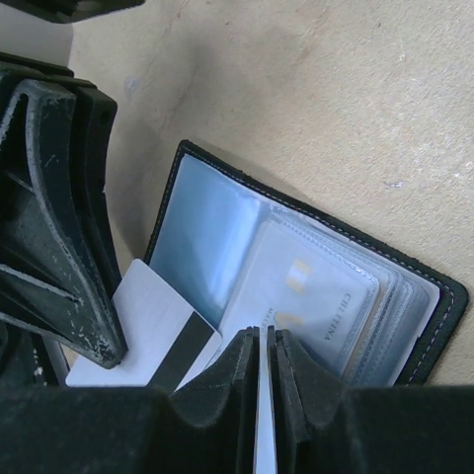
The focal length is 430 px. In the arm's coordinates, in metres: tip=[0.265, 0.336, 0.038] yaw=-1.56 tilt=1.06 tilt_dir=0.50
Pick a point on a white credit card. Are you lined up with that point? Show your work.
White credit card: at (175, 341)
Where the gripper would land if lowered vertically: (264, 347)
Offset right in the image ≈ -0.060 m
Offset up in the image ≈ -0.001 m
Image right, in the arm's axes = (cos(yaw), sin(yaw)) = (cos(-1.56), sin(-1.56)) = (0.011, -1.000)
Image up, in the arm's axes = (-sin(yaw), cos(yaw)) = (1.000, 0.011)
Move = offset right × image right + offset up × image up = -0.060 × (0.011, -1.000) + (-0.001) × (1.000, 0.011) = (-0.002, 0.060) m
New position = tip + move = (0.265, 0.336) + (-0.002, 0.060) = (0.263, 0.396) m
Distance to move = √((-0.002)² + 0.060²) = 0.060 m
Lined up (within 0.02 m)? 0.060 ≥ 0.02, so no
